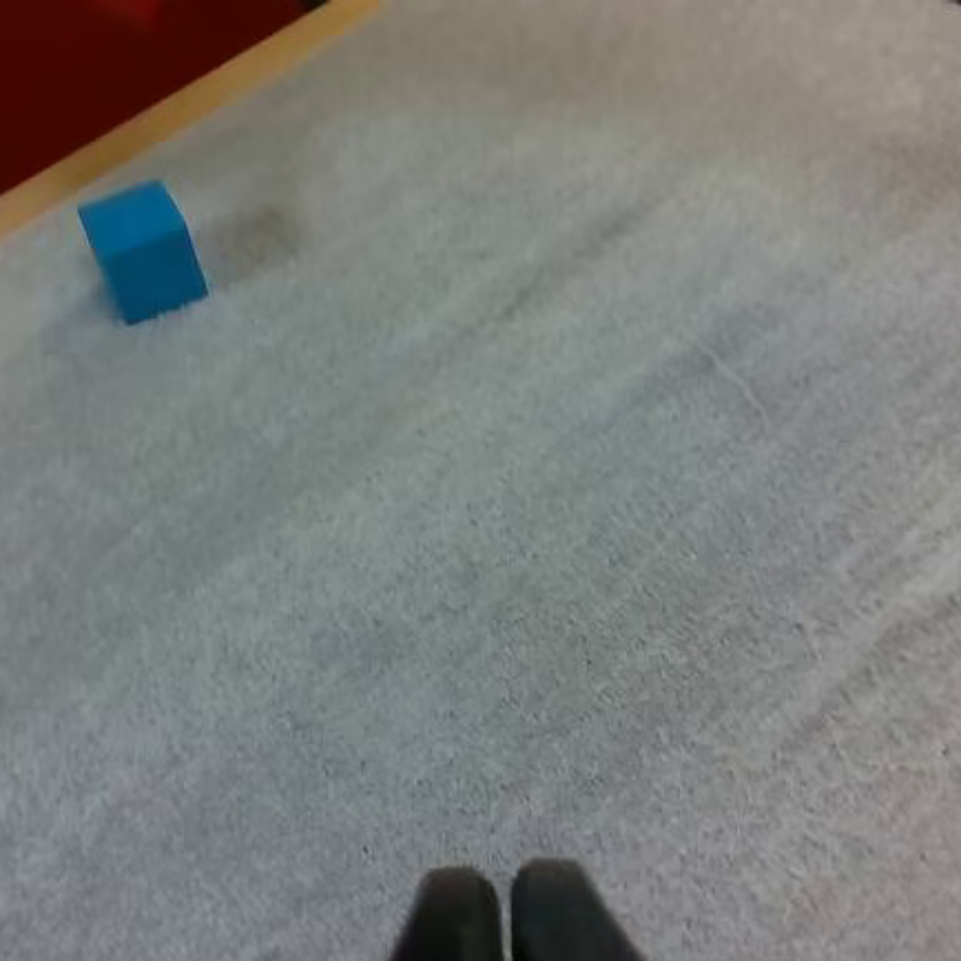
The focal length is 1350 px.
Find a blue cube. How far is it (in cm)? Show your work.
Position in the image: (136, 231)
Endpoints: (122, 191), (166, 309)
Size in pixels = √((166 − 122)² + (309 − 191)²) = 126 px
Actual size ≈ 5.3 cm
Depth = focal length × actual size / size in pixels = 1350 × 5.3 / 126 = 56.8 cm
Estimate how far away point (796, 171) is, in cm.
61.2
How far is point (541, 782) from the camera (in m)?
0.430
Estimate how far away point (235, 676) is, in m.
0.468
